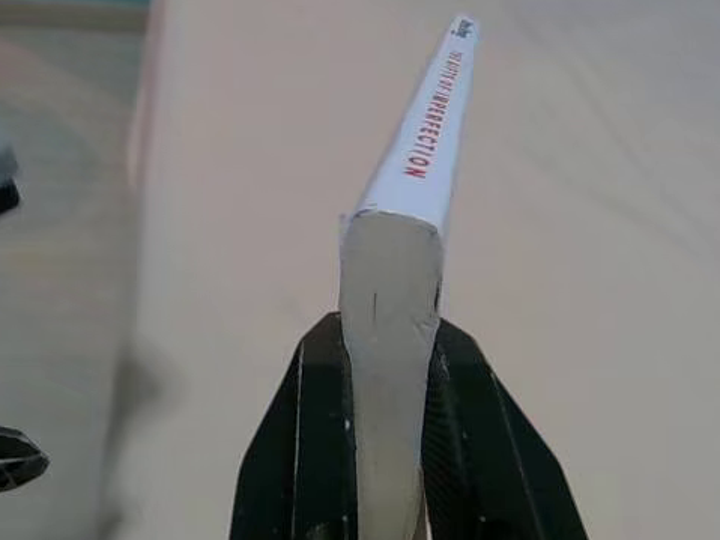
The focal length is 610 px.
Measured in 3D, the distance from the spot at pixel x=427, y=527 to the paper book at pixel x=412, y=182 is 2.1 inches.
Measured in 3D, the distance from the spot at pixel x=20, y=453 to the spot at pixel x=169, y=298 is 5.9 inches.
Measured in 3D, the distance from the spot at pixel x=567, y=539 to the spot at pixel x=565, y=77 is 26.9 inches.
Measured in 3D, the distance from the spot at pixel x=442, y=226 to the spot at pixel x=507, y=513 is 1.5 inches.
